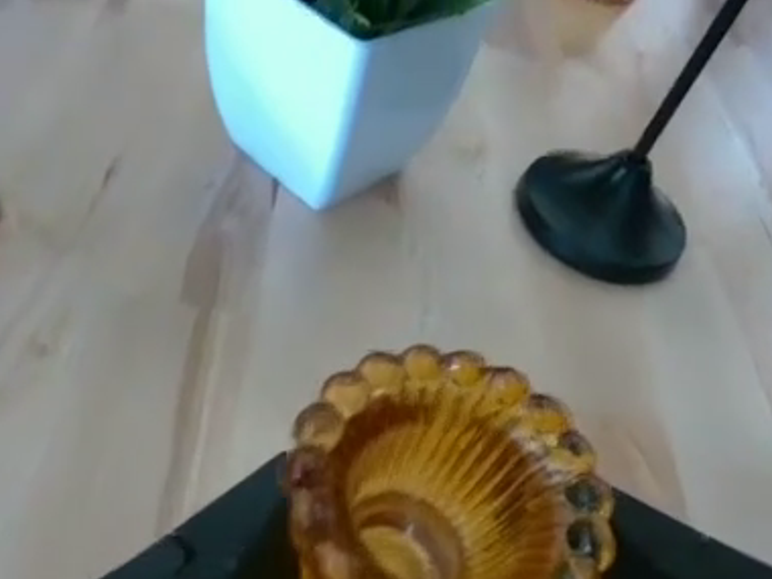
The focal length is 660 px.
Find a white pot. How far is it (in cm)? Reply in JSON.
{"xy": [336, 102], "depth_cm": 18.8}
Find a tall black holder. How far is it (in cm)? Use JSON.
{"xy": [598, 214], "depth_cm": 24.1}
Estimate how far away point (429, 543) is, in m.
0.095
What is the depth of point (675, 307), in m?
0.244
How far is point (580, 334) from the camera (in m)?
0.225
